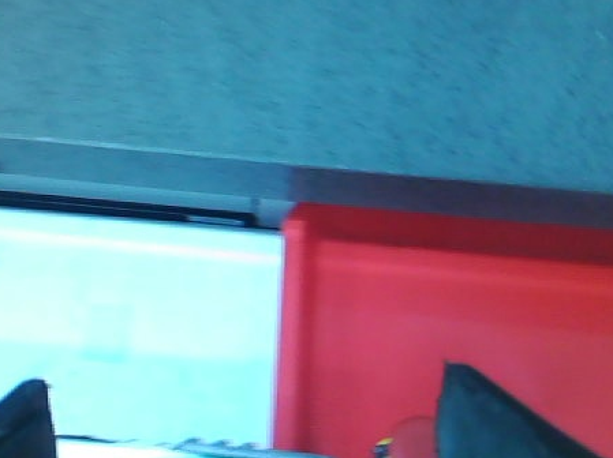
- Gripper needs to go left or right to reach the red tray @ (564, 311)?
a. right b. left
- a
- Along the line the hand is pointing, how far ahead of the fingertips does the red tray @ (564, 311) lie?
a. 126.7 centimetres b. 14.7 centimetres c. 61.8 centimetres d. 30.2 centimetres
- d
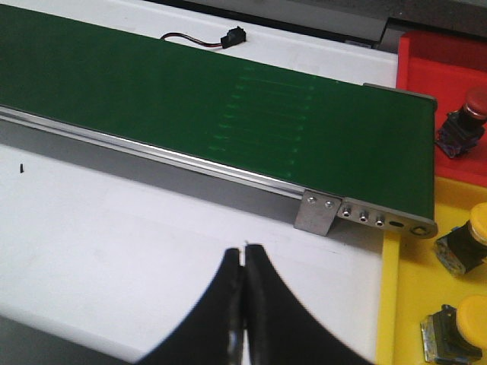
- Gripper needs to go left or right to reach the red-capped button @ (475, 99)?
a. left b. right
- b
- Along the line the hand is pointing, how far ahead of the fingertips does the red-capped button @ (475, 99) lie?
a. 18.7 centimetres b. 29.6 centimetres
- b
